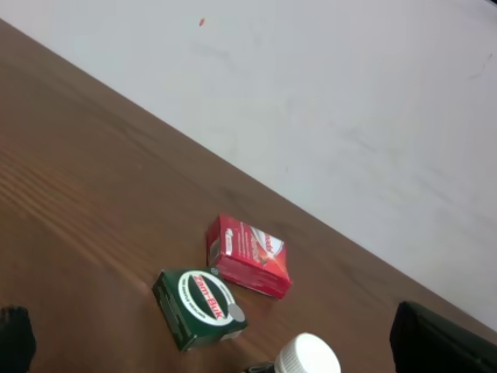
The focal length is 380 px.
(1) For the fingers to point straight at the white cap, how much horizontal and vertical travel is needed?
(A) 2 inches right, 4 inches up
(B) 2 inches right, 4 inches down
(C) 2 inches left, 4 inches down
(D) 2 inches left, 4 inches up
Solution: (B)
(2) Which is closest to the pincers, the green box at x=204, y=316 or the red box at x=245, y=253?
(A) the green box
(B) the red box
Solution: (A)
(3) The white cap: still ahead of the fingertips after they advance 1 inch in the direction they face?
(A) No
(B) Yes
Solution: (B)
